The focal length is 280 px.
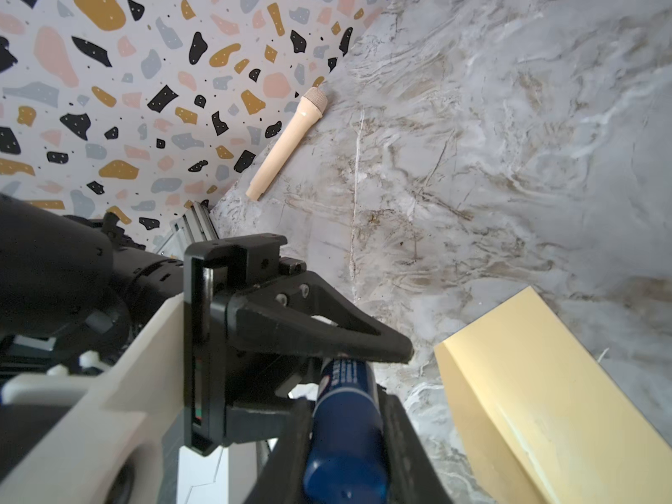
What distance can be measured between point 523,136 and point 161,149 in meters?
0.65

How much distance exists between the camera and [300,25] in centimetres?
58.4

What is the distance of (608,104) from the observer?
31.8 centimetres

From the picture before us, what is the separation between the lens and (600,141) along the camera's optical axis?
31.1 cm

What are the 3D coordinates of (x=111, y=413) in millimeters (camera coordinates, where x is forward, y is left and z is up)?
(82, 62, -42)

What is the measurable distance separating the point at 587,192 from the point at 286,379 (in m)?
0.36

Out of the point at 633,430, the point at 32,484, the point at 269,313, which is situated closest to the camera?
the point at 32,484

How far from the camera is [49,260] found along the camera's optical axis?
13.3 centimetres

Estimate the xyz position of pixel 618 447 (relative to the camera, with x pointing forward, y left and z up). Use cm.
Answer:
(23.3, -24.1, -15.5)

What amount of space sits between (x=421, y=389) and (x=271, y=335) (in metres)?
0.26

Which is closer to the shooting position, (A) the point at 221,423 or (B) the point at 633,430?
(A) the point at 221,423

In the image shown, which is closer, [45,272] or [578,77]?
[45,272]

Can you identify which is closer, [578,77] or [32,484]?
[32,484]

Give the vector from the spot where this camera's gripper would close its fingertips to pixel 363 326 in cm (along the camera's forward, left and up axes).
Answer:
(5.5, -1.2, 1.2)

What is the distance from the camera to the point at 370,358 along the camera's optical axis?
0.405 feet

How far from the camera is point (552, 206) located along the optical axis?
0.32 meters

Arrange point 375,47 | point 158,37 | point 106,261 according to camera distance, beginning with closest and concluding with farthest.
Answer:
point 106,261
point 158,37
point 375,47

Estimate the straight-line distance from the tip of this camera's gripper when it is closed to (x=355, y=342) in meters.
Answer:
0.03

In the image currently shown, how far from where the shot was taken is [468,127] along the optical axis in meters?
0.40

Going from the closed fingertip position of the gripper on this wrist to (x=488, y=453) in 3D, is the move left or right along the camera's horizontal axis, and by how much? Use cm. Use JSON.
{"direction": "right", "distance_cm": 14.8}

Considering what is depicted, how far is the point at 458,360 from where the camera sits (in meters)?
0.31

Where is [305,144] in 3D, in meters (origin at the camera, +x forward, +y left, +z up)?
(0.561, 0.059, 0.198)

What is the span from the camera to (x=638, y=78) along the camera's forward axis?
311 mm

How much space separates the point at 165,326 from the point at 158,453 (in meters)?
0.04

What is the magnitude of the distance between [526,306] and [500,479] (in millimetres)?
159

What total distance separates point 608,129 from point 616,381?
255 mm

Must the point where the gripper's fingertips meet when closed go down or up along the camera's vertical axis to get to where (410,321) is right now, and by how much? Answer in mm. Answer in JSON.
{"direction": "down", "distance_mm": 33}
